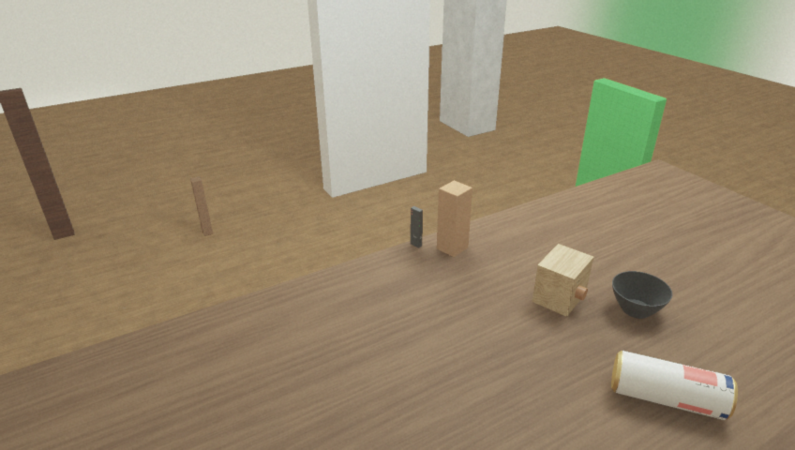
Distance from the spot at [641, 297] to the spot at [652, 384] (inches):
8.7 inches
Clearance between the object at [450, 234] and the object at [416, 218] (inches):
1.0 inches
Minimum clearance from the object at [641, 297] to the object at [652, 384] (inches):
4.1 inches
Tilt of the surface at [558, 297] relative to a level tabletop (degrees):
90 deg
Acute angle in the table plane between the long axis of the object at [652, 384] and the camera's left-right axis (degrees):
20 deg
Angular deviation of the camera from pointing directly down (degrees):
58 deg
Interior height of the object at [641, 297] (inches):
1.6 inches
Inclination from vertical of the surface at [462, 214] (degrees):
0 deg
